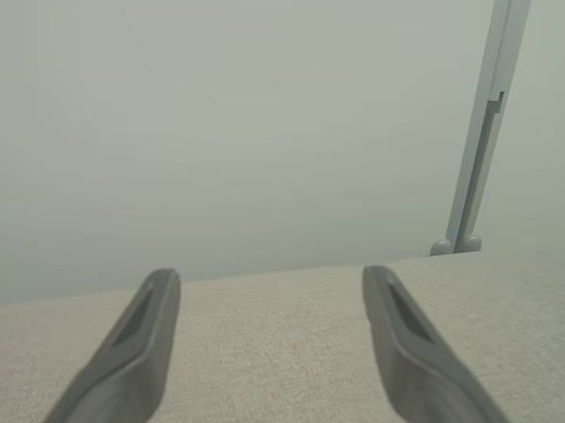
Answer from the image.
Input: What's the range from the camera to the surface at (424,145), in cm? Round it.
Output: ~75 cm.
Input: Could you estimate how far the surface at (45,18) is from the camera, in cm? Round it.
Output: ~50 cm.
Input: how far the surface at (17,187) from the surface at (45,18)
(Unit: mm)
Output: ~208 mm.
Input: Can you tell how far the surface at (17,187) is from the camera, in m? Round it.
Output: ~0.57 m.
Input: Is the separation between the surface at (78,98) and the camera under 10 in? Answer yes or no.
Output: No.
